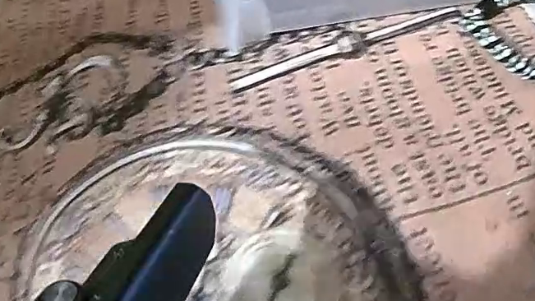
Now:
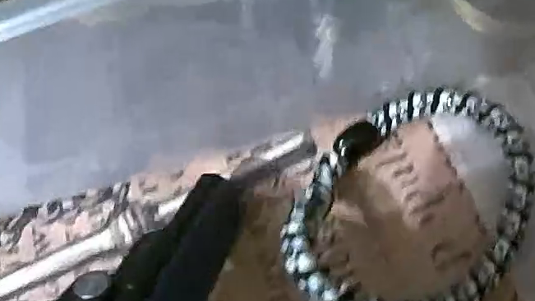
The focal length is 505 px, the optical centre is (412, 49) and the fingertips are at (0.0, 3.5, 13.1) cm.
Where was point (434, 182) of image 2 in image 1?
[527, 31]
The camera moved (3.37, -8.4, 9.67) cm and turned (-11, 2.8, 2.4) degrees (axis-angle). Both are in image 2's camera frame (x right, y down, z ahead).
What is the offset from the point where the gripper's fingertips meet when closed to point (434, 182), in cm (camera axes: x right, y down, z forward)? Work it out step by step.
Same point in image 1: (527, 31)
Lens distortion: small
Corrected for the turn = (527, 31) rotated by (11, -2.8, -2.4) degrees = (501, -72)
Shift in y = -72 − 182 = -254 px
Pixels from centre = -72 − 49 = -121 px
Depth = (focal length × move down − pixels from centre × move ahead) ÷ shift = (505 × (-8.4) − (-121) × 9.67) ÷ (-254) = (-4242 − (-1170.07)) ÷ (-254) = -3071.93 ÷ (-254) = 12.1 cm
Right of the camera = (x − centre x) × depth ÷ focal length = (434 − 412) × 12.1 ÷ 505 = 0.5 cm
Down from the camera = (y − centre y) × depth ÷ focal length = (182 − 49) × 12.1 ÷ 505 = 3.2 cm
From the fingertips = (right, down, depth) − fingertips = (0.5, 3.2, 12.1) − (0.0, 3.5, 13.1) = (0.5, -0.3, -1.0) cm
Would the fingertips close on that exact spot? yes
